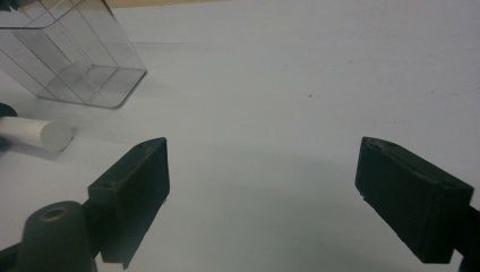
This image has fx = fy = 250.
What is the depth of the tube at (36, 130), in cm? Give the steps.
Actual size ≈ 2.3 cm
Edges: (35, 146), (37, 119)
Size in the image = √((37 - 35)² + (146 - 119)²) = 27 px
Depth = focal length · actual size / size in the image = 250 · 2.3 / 27 = 21.3 cm
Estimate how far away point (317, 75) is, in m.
0.21
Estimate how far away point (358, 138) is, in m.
0.17
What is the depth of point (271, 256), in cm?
13.6
